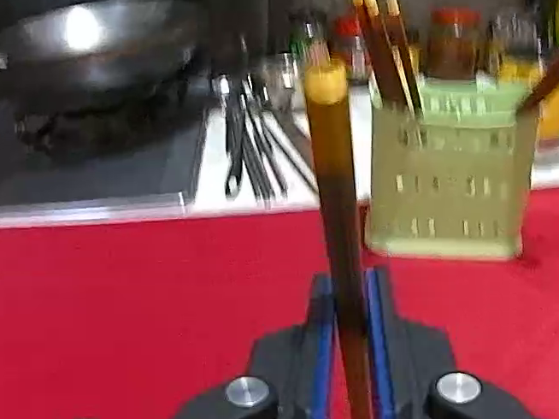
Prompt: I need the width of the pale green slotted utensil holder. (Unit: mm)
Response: 130 millimeters

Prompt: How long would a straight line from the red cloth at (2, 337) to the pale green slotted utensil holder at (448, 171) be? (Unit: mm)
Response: 377 millimeters

